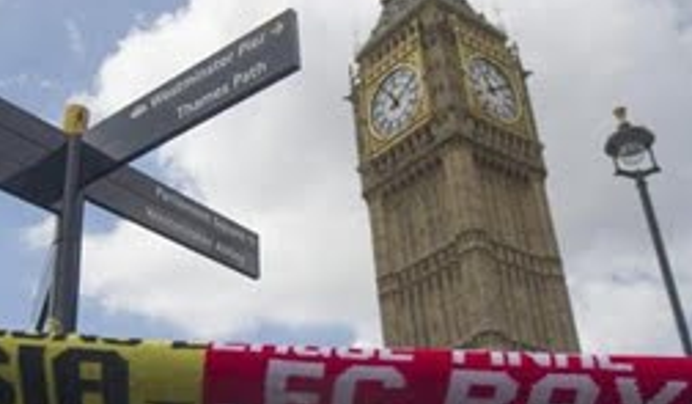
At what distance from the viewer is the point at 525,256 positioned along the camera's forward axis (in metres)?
45.6

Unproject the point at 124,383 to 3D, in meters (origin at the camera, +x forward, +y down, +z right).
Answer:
(1.63, 0.38, -0.46)

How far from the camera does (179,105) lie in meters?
4.86

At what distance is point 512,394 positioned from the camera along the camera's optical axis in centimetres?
167

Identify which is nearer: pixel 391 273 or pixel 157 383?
pixel 157 383

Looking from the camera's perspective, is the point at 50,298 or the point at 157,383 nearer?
the point at 157,383

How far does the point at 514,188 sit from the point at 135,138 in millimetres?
44245

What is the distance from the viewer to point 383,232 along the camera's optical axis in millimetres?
48178

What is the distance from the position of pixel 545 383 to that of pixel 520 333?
1641 inches

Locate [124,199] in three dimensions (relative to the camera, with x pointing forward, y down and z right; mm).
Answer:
(5054, -7, -1377)

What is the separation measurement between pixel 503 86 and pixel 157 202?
44838mm

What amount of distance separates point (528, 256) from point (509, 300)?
4.22m

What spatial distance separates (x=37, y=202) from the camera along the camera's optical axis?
15.6 ft

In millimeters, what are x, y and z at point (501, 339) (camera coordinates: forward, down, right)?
(39902, 6902, 7757)

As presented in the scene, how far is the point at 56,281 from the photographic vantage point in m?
4.30

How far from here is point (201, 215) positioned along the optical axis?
5396 millimetres

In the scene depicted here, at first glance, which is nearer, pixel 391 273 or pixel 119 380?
pixel 119 380

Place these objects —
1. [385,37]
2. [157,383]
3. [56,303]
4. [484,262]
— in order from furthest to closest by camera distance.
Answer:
1. [385,37]
2. [484,262]
3. [56,303]
4. [157,383]

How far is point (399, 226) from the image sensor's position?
4772cm

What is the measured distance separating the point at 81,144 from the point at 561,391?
3748 mm

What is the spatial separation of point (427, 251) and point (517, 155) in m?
8.06

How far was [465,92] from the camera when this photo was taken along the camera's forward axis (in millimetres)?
46507

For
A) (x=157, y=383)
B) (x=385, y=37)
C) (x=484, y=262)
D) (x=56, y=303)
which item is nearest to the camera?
(x=157, y=383)
